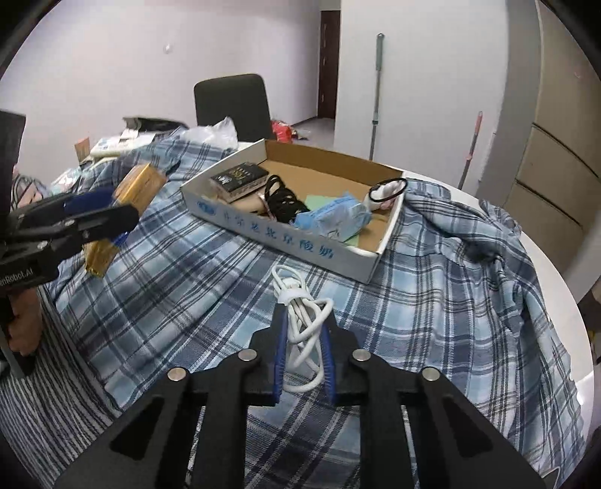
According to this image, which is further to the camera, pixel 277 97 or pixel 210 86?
pixel 277 97

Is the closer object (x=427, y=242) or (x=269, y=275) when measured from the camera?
(x=269, y=275)

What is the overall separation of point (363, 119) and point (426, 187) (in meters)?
1.05

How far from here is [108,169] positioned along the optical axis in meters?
0.28

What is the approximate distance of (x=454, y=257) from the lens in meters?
0.22

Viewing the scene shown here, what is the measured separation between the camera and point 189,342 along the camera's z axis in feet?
0.51

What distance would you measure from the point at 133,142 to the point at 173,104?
1.46 meters

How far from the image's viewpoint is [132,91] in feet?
3.24

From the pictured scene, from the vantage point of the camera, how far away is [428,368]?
0.07 m

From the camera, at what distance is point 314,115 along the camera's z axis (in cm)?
360.9

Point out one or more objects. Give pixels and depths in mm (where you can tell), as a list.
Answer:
- shallow cardboard box (286, 241): 213 mm
- coiled white cable (304, 320)
- blue plastic pouch (334, 218): 214 mm
- black ring (387, 190)
- blue plaid shirt (432, 316): 164 mm
- round white table (549, 280)

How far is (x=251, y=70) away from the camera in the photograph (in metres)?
1.92

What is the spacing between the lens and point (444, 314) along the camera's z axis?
0.17 m

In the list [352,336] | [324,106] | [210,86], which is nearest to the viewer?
[352,336]

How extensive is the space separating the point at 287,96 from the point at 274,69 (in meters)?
0.52

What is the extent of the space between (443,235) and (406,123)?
112.2 centimetres

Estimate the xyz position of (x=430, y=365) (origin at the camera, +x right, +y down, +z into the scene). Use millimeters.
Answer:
(101, 88, 140)

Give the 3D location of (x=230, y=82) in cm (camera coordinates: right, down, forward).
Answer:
(-31.6, -77.0, 81.3)
